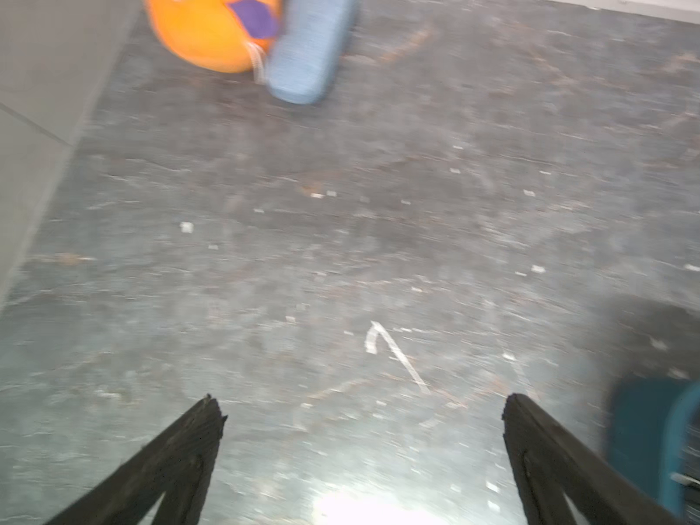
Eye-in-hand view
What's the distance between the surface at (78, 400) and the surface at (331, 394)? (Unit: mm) roughly 222 mm
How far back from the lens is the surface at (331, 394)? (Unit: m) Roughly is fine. Its depth is about 0.26 m.
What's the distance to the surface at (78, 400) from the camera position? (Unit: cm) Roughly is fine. I'd estimate 27 cm.
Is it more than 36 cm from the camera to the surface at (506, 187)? no
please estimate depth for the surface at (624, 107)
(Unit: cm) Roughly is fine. Around 28 cm.
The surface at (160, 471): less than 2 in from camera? no
